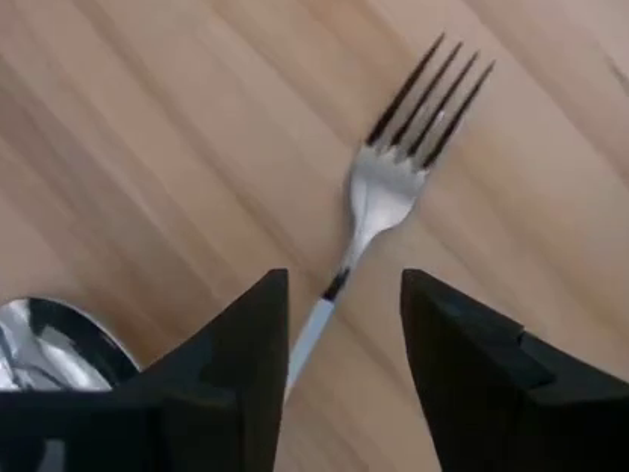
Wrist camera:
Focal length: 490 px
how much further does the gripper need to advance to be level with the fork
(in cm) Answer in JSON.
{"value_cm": 4.6}
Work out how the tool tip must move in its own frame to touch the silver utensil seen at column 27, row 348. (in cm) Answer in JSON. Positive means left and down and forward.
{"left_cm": 8.0, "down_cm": 2.1, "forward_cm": 0.6}
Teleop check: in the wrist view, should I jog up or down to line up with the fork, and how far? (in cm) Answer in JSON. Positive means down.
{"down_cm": -1.8}
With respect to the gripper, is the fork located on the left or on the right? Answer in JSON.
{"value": "right"}
